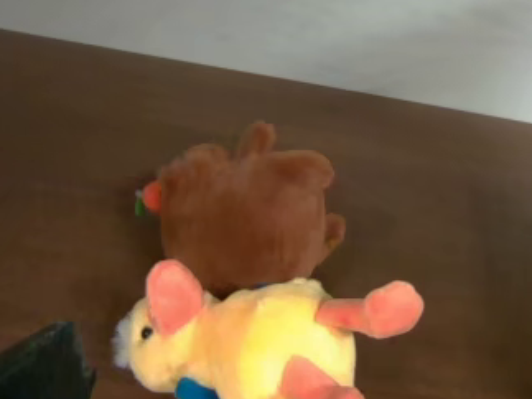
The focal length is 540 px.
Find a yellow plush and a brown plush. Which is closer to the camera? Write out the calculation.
Yellow plush: at (252, 353), depth ≈ 21.9 cm
Brown plush: at (249, 228), depth ≈ 29.0 cm
Compare the depths: 21.9 < 29.0
Closer to the camera: yellow plush
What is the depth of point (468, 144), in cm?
55.6
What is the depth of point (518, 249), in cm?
41.5
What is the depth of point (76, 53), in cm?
59.3
